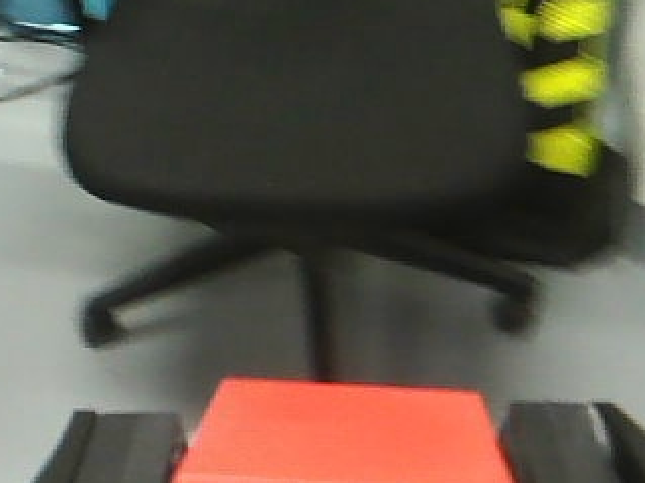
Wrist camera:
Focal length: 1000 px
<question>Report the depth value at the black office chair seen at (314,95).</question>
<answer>Roughly 40.9 inches from the viewpoint.</answer>
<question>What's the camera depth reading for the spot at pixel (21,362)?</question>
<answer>53.4 inches.</answer>
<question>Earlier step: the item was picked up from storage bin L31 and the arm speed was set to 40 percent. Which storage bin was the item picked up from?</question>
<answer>The item was picked up from storage bin L31.</answer>
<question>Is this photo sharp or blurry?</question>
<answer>The photo is blurry, with soft edges and little fine detail.</answer>
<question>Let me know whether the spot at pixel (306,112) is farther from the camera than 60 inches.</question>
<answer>No</answer>
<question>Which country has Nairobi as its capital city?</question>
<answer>Nairobi is the capital city of Kenya.</answer>
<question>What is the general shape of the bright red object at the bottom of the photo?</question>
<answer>Boxy, with straight edges</answer>
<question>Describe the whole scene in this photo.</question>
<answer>A black office chair with a wheeled base stands on a pale grey floor. A bright red, boxy object sits at the bottom between dark gripper fingers. Yellow and black stripes show at the upper right, and there is a bit of blue and some dark cable at the upper left.</answer>
